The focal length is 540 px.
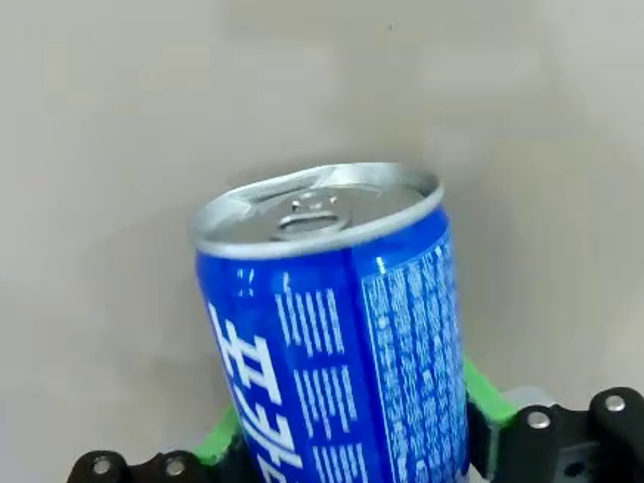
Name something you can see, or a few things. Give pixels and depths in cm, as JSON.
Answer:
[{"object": "blue can", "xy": [336, 372], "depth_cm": 9.6}]

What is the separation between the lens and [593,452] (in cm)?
10.0

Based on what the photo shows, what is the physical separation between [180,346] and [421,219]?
8.6 centimetres

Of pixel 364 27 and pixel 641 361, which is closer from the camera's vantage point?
pixel 364 27

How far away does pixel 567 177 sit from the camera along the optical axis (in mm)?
134

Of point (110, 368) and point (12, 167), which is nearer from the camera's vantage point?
point (12, 167)

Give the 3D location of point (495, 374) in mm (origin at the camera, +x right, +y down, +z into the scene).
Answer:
(53, 41, 154)

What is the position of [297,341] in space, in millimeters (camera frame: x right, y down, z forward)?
(-4, 18, 95)

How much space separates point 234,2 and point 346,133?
0.043 meters

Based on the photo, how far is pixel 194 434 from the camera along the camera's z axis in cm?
16.1

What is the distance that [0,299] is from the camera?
0.476 ft

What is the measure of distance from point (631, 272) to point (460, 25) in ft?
0.295

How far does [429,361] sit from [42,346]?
0.120 meters

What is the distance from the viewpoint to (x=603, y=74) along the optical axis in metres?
0.124

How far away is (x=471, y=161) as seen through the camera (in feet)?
0.434

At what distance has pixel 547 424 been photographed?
0.337 feet

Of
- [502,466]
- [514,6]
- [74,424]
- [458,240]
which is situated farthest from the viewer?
[74,424]

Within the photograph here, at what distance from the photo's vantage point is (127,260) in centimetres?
14.1
